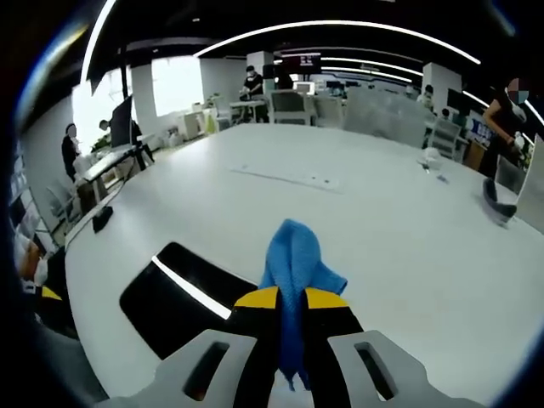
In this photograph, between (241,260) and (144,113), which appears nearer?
(241,260)

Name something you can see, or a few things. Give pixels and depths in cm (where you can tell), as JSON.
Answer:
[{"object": "cleaning cloth", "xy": [295, 260], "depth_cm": 11.7}, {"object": "mirror", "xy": [183, 293]}]

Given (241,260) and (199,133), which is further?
(199,133)

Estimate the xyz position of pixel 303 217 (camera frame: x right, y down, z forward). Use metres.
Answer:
(0.037, 0.016, 0.314)

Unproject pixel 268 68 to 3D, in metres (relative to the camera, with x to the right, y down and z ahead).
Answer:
(-0.300, -3.038, 3.037)

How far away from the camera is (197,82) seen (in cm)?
384.4

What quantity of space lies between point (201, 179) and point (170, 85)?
511.4 cm

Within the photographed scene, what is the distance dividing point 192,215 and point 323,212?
0.25 m

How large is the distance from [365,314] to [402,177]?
1.383 feet

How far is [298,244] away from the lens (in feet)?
0.41

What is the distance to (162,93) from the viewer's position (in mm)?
3246

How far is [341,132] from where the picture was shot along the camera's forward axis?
82.6 cm

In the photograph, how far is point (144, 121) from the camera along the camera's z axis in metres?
3.17

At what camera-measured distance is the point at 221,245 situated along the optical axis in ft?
0.88

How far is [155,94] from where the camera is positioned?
3.08 metres

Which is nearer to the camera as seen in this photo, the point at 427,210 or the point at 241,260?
the point at 241,260

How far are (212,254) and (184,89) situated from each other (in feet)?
17.94

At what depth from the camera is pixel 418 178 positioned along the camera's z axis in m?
0.43
